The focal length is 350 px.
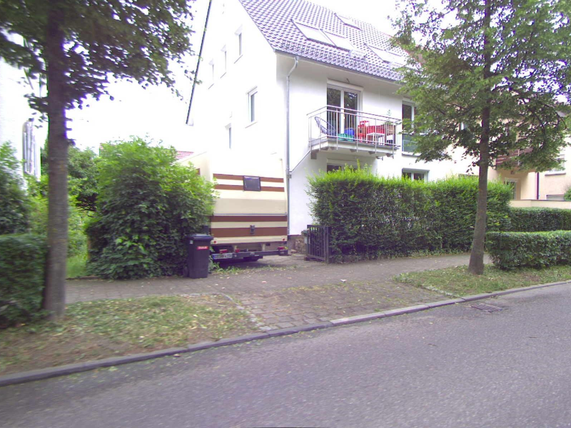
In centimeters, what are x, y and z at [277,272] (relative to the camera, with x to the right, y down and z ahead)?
(-19, 133, 824)

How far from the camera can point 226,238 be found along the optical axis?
351 inches

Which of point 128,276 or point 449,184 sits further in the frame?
point 449,184

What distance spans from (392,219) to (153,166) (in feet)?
24.4

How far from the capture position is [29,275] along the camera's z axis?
393cm

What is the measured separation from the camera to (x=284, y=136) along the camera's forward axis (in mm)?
12484

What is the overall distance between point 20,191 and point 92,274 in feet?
6.40

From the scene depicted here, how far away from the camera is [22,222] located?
259 inches

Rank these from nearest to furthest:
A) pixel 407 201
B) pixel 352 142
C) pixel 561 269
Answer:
1. pixel 561 269
2. pixel 407 201
3. pixel 352 142

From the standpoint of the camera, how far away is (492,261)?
885 cm

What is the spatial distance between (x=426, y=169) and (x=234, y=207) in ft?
35.9

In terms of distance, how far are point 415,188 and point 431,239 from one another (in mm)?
1826

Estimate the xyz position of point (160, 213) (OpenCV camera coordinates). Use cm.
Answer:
(-277, -2, 778)

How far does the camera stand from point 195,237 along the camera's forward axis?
7602 mm

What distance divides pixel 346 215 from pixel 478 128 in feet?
13.3

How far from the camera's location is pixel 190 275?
24.8 feet

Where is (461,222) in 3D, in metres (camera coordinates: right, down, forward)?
(6.49, 0.29, 12.86)

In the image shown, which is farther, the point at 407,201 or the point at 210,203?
the point at 407,201

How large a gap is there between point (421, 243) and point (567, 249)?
4043 mm

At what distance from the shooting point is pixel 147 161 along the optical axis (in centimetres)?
751

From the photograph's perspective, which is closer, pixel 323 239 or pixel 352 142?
pixel 323 239

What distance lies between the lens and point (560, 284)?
773 cm

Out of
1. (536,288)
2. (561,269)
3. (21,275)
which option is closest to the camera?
(21,275)
